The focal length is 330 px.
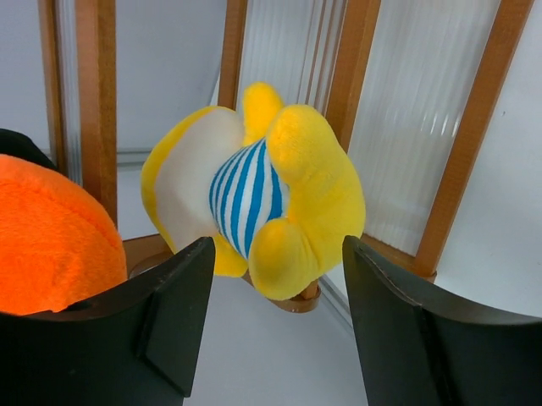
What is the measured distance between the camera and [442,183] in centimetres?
29.9

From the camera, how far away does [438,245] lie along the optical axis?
1.021ft

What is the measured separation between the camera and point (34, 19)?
1.285ft

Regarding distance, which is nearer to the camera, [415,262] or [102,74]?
[102,74]

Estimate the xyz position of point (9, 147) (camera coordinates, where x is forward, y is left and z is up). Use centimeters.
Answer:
(19.0, 15.5, 3.3)

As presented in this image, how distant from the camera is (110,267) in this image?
13.0cm

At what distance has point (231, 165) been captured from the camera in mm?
196

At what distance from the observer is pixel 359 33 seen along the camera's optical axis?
19.4 centimetres

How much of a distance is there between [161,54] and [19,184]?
1.540 feet

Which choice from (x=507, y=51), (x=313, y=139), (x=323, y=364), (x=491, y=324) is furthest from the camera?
(x=323, y=364)

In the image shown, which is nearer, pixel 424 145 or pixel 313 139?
pixel 313 139

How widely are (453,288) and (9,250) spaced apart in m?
0.347

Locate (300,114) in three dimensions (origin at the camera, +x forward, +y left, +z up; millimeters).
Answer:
(153, -12, 41)

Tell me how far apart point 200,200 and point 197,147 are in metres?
0.038

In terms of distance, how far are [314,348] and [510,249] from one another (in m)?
0.272

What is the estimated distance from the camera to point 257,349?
0.417 metres

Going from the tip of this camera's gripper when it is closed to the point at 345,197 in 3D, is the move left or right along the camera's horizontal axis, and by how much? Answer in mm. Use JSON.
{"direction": "right", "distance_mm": 35}

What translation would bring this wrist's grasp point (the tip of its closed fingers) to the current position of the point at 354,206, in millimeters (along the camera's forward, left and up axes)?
(24, -40, 17)

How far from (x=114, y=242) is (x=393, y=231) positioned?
299 mm

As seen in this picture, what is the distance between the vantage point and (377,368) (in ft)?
0.319

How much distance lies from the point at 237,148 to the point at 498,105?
22.7cm

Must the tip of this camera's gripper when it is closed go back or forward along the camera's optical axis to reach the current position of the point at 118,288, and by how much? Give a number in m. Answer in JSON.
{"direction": "back", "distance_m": 0.060}

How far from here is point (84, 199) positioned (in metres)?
0.130

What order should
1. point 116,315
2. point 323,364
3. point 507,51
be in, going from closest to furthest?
1. point 116,315
2. point 507,51
3. point 323,364

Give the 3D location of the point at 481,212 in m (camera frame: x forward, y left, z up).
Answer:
(0.297, -0.187, -0.008)

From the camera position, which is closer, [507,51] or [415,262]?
[507,51]

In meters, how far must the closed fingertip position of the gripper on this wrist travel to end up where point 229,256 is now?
0.065
